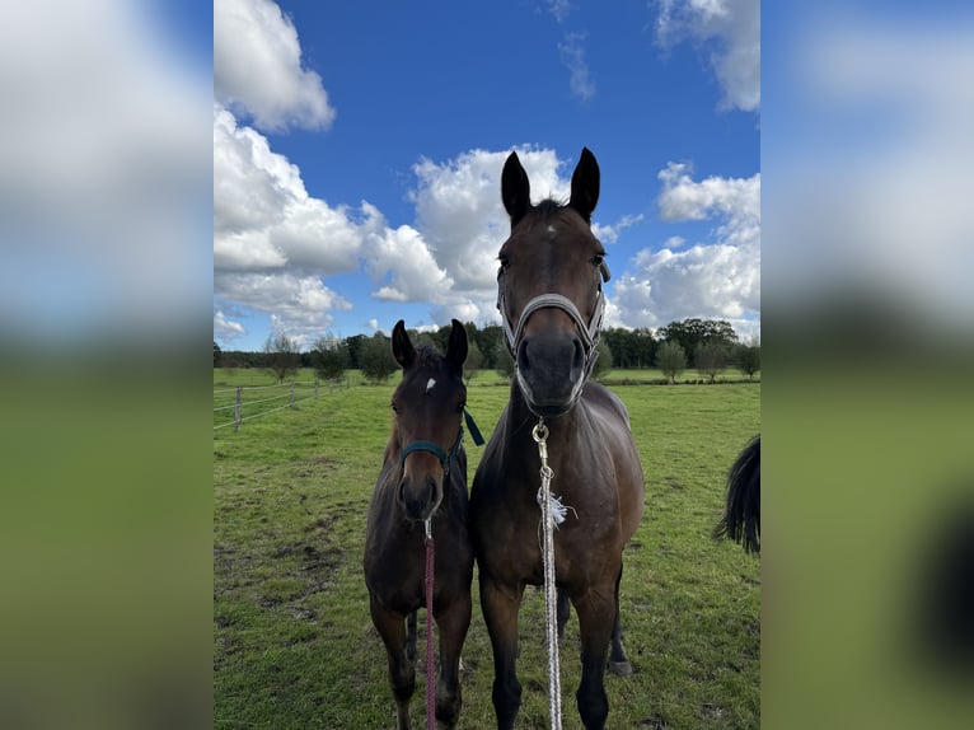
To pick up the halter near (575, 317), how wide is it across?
22 centimetres

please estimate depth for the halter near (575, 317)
119 centimetres

